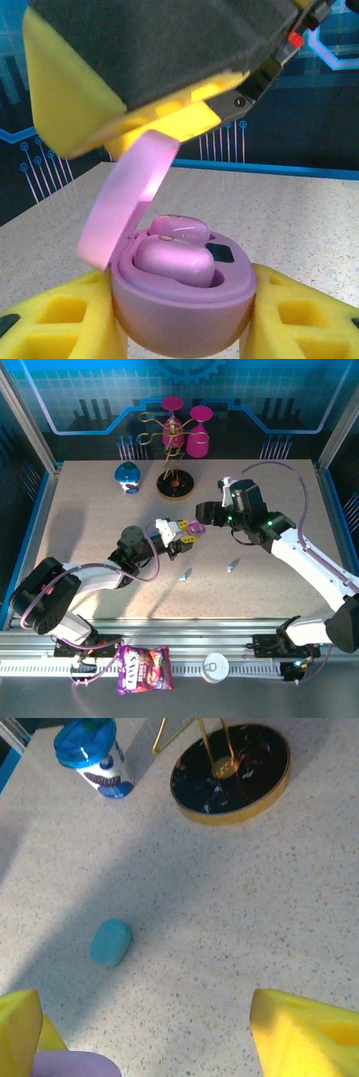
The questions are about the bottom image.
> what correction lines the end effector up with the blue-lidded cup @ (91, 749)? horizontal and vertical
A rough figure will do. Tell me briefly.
Shift it 70 mm left and 59 mm up.
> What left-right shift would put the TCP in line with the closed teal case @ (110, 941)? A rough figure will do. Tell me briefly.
38 mm left, approximately.
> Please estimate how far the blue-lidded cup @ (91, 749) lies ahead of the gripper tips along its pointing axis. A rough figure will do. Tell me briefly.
Looks like 389 mm.
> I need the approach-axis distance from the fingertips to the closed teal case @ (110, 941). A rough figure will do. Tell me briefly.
Looks like 236 mm.
